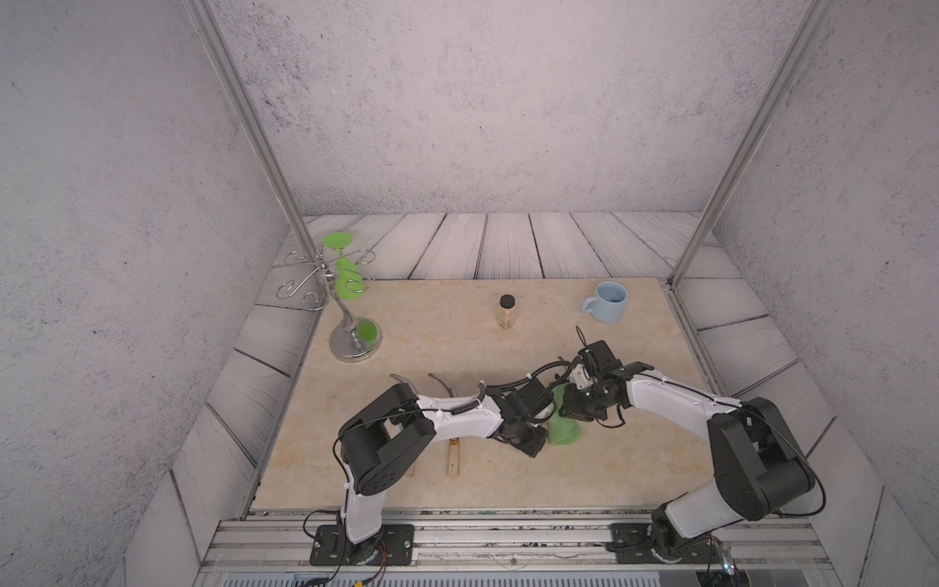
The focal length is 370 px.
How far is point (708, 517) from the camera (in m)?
0.556
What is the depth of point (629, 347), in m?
1.072
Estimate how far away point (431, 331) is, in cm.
111.6
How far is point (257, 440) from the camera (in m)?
0.906
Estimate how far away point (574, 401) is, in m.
0.811
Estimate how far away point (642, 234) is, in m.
1.139
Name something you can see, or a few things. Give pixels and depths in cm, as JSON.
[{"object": "small jar black lid", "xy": [506, 307], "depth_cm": 105.4}, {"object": "silver metal glass rack", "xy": [355, 340], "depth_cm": 107.6}, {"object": "aluminium rail frame", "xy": [544, 547], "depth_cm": 75.8}]
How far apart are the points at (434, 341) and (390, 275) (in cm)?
32.7
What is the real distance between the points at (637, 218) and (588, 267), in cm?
22.0
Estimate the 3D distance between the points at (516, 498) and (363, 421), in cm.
46.3
